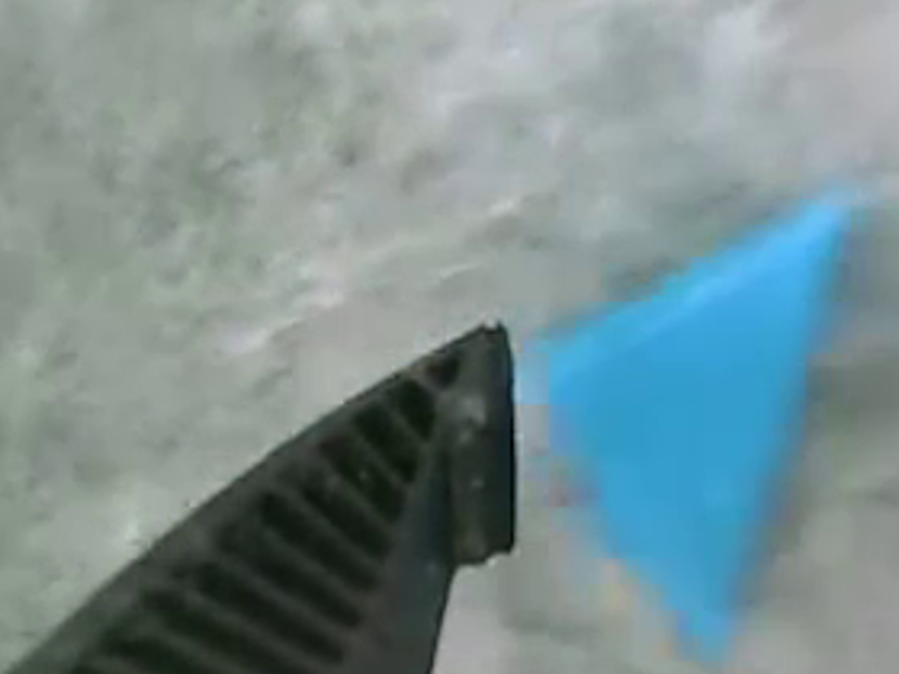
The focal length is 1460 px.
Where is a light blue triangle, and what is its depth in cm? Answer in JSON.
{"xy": [701, 406], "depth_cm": 14.4}
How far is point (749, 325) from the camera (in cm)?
14.1
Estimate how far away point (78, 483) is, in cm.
14.7
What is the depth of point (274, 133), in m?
0.14
